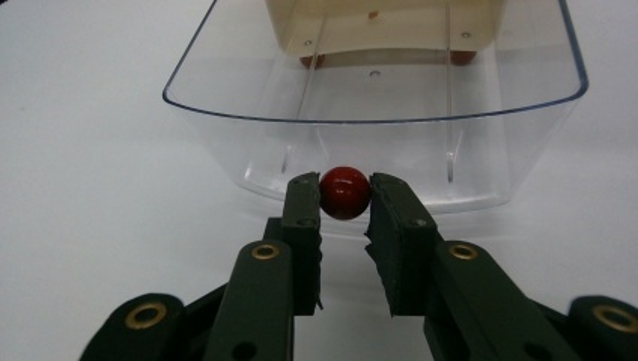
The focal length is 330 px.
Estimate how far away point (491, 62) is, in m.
0.19
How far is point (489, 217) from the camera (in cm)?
13.5
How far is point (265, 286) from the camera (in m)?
0.06
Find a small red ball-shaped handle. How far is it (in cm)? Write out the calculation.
Position in the image: (345, 193)
Endpoints: (343, 165), (347, 218)
Size in the image = sqrt((347 - 343)**2 + (218 - 165)**2) = 53 px
Actual size ~ 1.6 cm
Depth = focal length * actual size / size in the image = 330 * 1.6 / 53 = 10.0 cm
